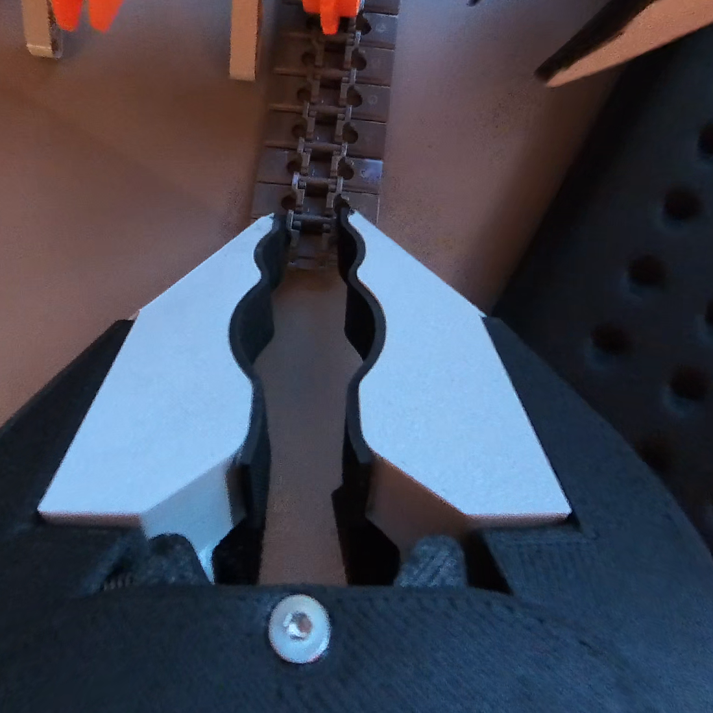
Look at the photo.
The distance between the lens and pixel (200, 468) is 0.071 m.
The range offset of pixel (239, 340) beyond pixel (534, 507) is 0.023 m.
Pixel (200, 468) and pixel (381, 440) are 0.025 m apart.
Pixel (381, 440) appears at a camera distance of 0.077 m.
Pixel (492, 129) has a depth from the camera of 0.162 m.
